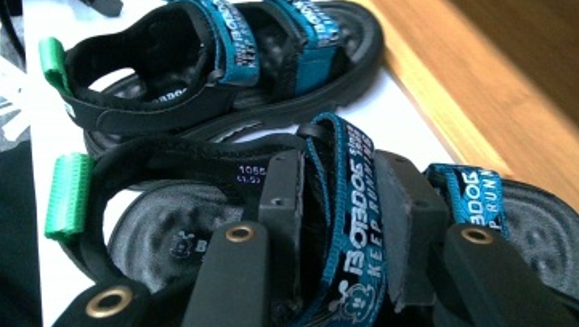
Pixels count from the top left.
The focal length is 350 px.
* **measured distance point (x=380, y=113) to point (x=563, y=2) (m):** 0.16
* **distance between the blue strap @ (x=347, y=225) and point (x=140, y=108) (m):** 0.12
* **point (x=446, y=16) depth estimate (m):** 0.24
